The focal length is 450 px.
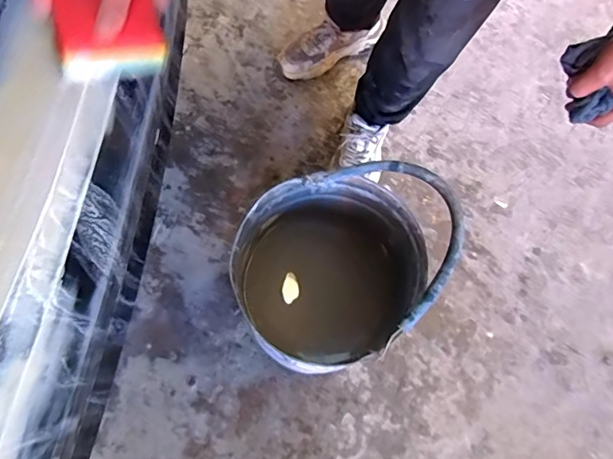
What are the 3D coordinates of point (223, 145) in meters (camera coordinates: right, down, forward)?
(-0.192, -0.194, 1.047)

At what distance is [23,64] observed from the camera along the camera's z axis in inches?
12.80

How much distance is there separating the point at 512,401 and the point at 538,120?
69.3cm

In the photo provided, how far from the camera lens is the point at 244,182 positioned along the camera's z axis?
1039mm

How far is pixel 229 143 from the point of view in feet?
3.45

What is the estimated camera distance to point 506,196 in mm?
1077

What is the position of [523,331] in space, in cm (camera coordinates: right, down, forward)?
(46.2, 21.7, 96.7)

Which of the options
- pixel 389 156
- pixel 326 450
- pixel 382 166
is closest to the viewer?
pixel 382 166

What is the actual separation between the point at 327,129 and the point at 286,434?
2.209 feet

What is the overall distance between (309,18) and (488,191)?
64.4cm

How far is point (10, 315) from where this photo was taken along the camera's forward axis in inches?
10.90

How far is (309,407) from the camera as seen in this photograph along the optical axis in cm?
87.7

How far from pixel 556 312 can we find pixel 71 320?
983 mm

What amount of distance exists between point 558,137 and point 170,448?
112.3cm

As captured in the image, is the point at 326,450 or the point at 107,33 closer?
the point at 107,33

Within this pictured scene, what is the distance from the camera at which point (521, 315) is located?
0.98 metres

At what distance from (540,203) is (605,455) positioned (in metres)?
0.54

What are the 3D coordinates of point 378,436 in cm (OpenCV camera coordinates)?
(13.8, 39.7, 87.2)

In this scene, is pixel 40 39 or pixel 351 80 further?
pixel 351 80

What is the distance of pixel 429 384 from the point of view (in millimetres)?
911

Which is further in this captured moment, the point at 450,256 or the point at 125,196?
the point at 450,256

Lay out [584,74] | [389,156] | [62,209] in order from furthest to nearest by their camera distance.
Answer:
[389,156], [584,74], [62,209]

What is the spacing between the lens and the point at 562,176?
109.9cm
